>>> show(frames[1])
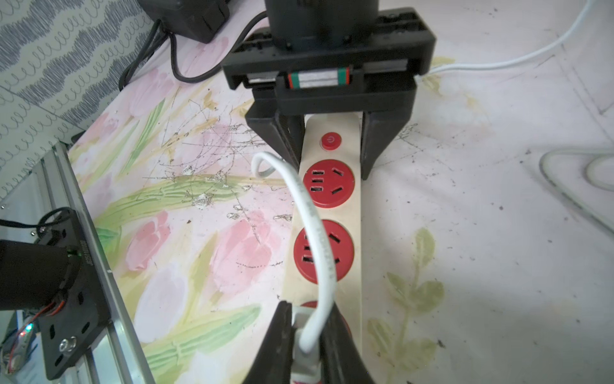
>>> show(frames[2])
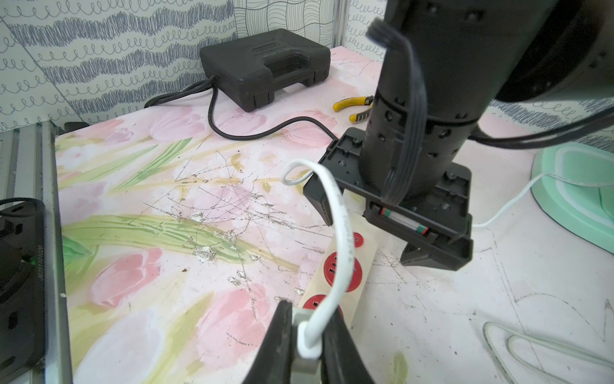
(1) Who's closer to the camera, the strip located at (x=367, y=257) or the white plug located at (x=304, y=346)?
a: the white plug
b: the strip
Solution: a
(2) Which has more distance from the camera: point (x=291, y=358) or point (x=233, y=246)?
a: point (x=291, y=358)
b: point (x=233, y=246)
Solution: b
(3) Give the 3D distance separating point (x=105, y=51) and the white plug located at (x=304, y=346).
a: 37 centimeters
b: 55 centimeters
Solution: b
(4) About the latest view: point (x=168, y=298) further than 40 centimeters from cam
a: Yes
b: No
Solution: b
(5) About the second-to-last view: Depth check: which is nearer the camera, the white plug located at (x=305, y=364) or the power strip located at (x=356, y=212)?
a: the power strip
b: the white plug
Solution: b
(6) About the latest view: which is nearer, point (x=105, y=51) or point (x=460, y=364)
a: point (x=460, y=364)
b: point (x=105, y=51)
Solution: a
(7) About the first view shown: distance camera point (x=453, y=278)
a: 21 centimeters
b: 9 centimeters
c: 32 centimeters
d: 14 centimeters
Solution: d
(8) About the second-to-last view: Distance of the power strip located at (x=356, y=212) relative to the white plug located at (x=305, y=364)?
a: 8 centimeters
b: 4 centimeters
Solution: a
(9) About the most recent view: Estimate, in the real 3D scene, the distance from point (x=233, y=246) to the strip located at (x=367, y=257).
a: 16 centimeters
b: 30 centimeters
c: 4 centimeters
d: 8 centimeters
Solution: a
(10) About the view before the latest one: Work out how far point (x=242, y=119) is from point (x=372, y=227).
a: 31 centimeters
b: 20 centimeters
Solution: b
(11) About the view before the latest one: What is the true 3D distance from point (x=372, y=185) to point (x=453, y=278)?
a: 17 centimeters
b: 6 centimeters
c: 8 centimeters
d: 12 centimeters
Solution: c
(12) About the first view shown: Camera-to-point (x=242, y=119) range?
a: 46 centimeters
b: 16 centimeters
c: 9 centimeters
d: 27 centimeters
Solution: d
